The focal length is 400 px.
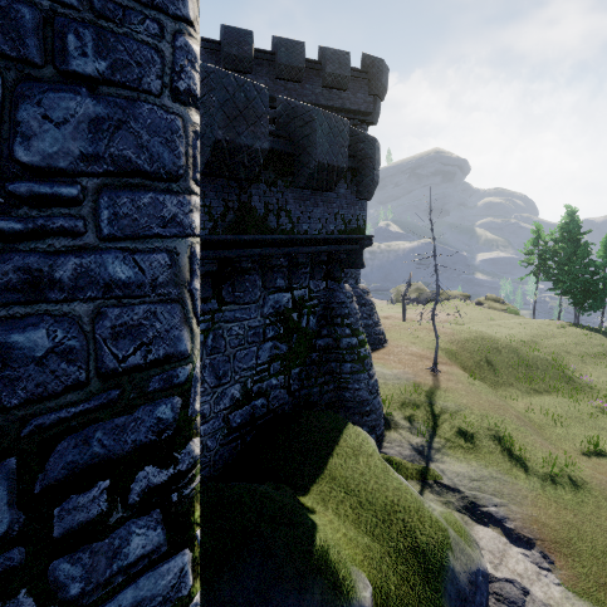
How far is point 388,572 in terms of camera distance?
8032 millimetres

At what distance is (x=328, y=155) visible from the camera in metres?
9.69

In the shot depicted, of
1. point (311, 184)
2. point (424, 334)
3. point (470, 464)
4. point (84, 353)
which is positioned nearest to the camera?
point (84, 353)

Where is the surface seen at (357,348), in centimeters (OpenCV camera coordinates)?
(175, 137, 1293)

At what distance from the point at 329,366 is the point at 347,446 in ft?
8.80

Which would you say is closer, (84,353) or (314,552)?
(84,353)

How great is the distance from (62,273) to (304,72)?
817 inches

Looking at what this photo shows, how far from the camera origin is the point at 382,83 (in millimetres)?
20277

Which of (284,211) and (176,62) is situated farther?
(284,211)

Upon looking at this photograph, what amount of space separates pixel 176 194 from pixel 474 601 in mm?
9514

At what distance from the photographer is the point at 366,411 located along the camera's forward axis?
1294 cm

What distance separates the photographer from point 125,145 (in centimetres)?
210

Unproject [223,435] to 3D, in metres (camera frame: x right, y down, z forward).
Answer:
(-1.92, 3.13, 10.22)

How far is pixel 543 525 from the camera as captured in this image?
10.5m

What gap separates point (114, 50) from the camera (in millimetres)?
1972

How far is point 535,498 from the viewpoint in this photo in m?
11.3

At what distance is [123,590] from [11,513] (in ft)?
3.07

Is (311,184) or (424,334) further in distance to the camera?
(424,334)

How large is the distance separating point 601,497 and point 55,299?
1454cm

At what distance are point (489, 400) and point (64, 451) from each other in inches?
698

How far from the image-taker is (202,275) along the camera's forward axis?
8747 mm

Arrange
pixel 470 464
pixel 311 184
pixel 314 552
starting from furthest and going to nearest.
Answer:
pixel 470 464 > pixel 311 184 > pixel 314 552

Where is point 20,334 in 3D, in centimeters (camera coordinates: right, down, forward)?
(-128, 13, 192)
